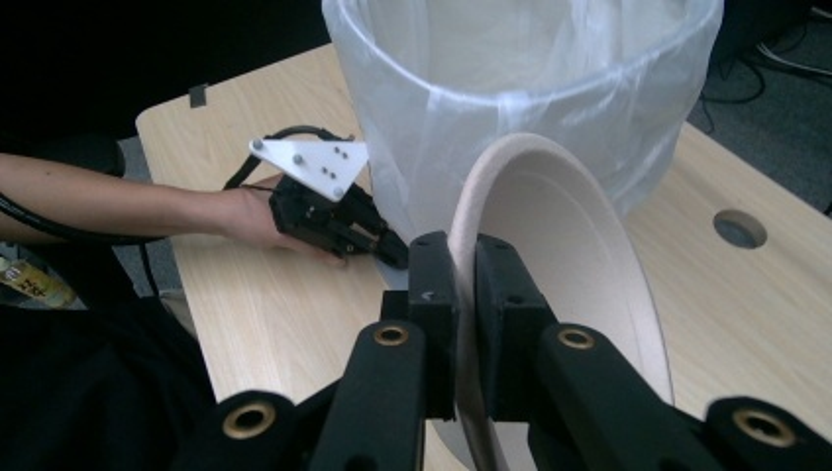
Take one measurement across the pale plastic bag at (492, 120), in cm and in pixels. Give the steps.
Actual size ≈ 19.5 cm
Edges: (360, 120), (683, 120)
Size in the image = 683 - 360 = 323 px
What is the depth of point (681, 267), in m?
0.411
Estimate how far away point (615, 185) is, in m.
0.255
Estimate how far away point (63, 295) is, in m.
1.179
